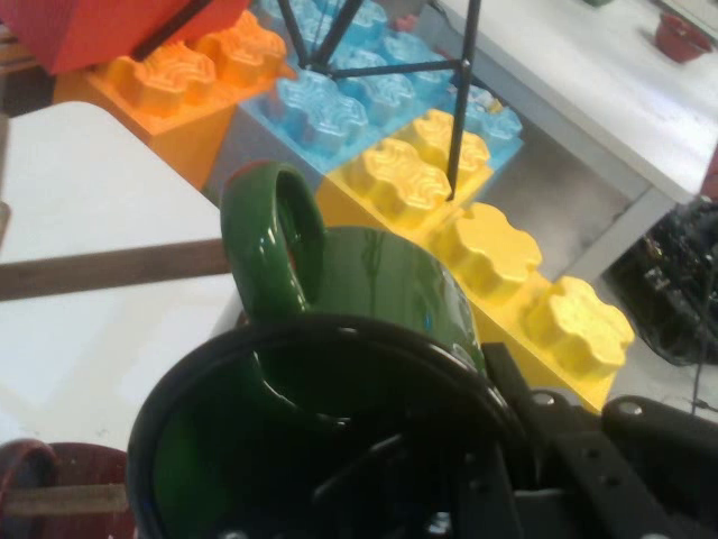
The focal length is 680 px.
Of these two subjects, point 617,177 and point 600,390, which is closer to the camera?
point 600,390

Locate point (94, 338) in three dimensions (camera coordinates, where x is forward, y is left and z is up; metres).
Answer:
(0.489, 0.190, -0.050)

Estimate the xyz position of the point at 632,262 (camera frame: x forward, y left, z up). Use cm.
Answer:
(221.2, -88.0, 2.0)

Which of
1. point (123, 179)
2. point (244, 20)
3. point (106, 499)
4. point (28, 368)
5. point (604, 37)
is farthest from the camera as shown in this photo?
point (604, 37)

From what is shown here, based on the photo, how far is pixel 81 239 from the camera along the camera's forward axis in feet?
1.758

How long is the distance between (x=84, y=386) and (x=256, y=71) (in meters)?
0.655

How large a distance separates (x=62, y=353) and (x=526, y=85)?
1116 mm

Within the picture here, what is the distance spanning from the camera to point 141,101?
848mm

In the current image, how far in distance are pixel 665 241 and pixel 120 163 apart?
1964 millimetres

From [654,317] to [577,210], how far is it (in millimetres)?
506

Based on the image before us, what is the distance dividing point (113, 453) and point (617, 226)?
1252 mm

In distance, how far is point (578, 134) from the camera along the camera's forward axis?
1334 mm

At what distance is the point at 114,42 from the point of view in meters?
0.801

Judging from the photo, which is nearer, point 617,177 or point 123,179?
point 123,179

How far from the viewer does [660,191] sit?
4.171 ft

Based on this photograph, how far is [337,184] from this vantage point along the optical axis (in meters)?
0.945

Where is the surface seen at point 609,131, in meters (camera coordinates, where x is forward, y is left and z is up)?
(1.295, -0.472, 0.259)

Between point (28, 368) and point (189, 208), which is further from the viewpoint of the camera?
point (189, 208)

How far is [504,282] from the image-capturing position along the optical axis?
88.3 centimetres

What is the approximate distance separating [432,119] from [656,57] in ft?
3.237

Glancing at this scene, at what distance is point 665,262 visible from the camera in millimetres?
2136

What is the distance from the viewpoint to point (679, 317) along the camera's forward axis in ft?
6.991

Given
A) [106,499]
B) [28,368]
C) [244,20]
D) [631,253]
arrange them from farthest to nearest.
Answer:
[631,253]
[244,20]
[28,368]
[106,499]
